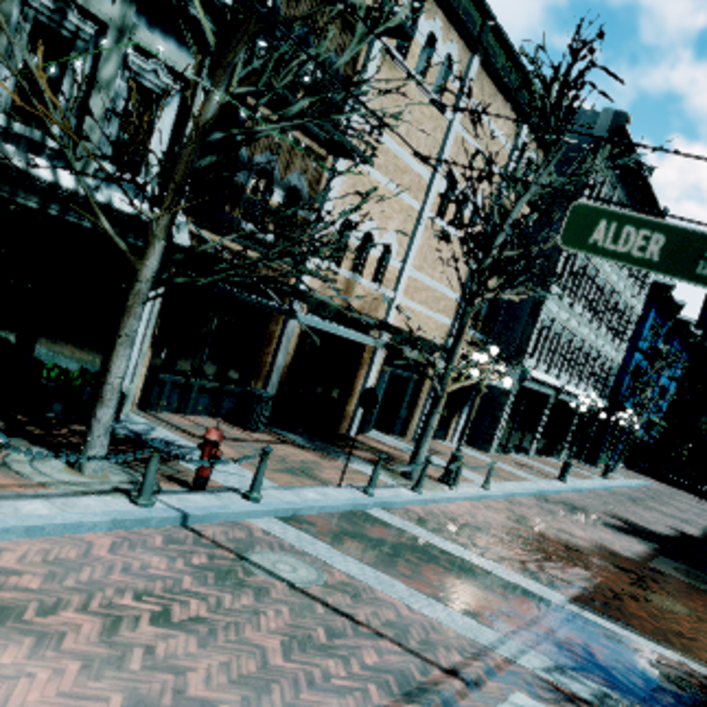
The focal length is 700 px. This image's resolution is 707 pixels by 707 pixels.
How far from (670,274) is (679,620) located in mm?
8608

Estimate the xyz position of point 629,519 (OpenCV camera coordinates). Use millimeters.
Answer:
(9675, 5797, 22714)

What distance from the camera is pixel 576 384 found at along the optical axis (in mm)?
34023

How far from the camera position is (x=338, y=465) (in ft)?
51.8

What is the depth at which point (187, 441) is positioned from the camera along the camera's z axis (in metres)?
13.6

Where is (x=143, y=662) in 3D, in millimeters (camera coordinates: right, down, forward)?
(-1707, 2582, 5844)

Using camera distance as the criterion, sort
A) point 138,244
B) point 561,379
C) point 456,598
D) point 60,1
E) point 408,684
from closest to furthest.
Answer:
point 408,684, point 456,598, point 60,1, point 138,244, point 561,379

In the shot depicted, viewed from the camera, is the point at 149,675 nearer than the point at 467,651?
Yes

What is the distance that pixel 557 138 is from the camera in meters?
16.1

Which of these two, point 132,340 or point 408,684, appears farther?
point 132,340

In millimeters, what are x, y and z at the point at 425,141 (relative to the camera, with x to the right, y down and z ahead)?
(2120, -5464, 19833)

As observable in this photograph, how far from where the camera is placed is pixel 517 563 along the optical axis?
1241cm

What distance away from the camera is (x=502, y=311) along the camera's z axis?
26.4m

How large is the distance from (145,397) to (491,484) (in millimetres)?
9740

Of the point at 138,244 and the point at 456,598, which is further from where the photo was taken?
the point at 138,244

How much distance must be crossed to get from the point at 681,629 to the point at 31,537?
1026 cm

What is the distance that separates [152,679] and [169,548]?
2937 mm

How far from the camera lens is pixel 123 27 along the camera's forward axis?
1242 cm

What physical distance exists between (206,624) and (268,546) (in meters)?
2.75

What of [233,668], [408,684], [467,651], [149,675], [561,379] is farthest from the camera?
[561,379]

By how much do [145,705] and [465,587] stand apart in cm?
590

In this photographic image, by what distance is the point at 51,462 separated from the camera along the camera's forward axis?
9.94 metres

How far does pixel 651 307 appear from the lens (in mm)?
39234
